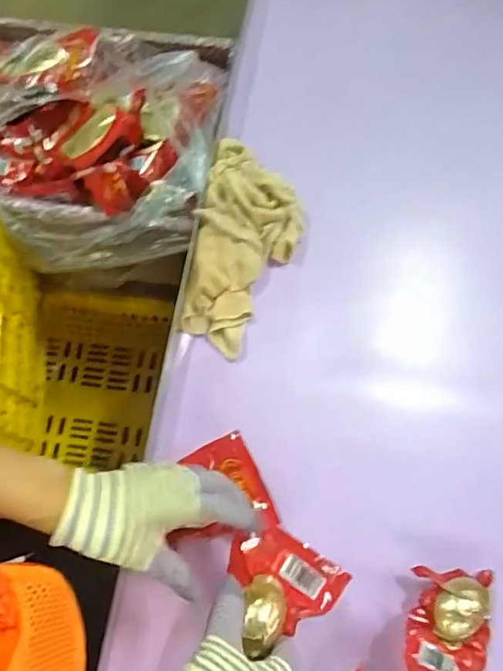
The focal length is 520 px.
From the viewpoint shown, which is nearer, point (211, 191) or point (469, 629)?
point (469, 629)

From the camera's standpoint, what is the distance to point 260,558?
0.425 meters

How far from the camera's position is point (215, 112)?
64.9cm

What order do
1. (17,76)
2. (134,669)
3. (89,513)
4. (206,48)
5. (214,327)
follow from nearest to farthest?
(89,513), (134,669), (214,327), (17,76), (206,48)

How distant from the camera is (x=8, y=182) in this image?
25.60 inches

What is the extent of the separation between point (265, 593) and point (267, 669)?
5.2cm

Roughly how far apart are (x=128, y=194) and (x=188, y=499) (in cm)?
37.7

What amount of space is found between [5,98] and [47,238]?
176 millimetres

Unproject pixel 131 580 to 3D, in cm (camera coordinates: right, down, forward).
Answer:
(-11.4, 22.9, 47.5)

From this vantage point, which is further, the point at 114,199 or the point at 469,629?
the point at 114,199

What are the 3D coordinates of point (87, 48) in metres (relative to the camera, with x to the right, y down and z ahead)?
(-0.207, -0.357, 0.651)

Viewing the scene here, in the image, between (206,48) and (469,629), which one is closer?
(469,629)

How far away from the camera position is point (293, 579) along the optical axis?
1.376ft

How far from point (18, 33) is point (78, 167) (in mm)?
242

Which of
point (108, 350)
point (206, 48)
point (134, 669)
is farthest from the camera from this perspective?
point (108, 350)

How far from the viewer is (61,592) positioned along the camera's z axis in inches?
15.77

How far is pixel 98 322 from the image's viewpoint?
94.2 cm

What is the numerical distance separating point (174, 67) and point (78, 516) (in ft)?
1.620

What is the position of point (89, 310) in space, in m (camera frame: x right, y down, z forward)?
(-0.282, -0.043, 0.889)

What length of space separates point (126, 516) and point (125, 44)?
1.875ft

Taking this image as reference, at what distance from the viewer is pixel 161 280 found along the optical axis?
787 millimetres

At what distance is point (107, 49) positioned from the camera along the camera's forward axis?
66.1 cm

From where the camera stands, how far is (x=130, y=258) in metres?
0.666
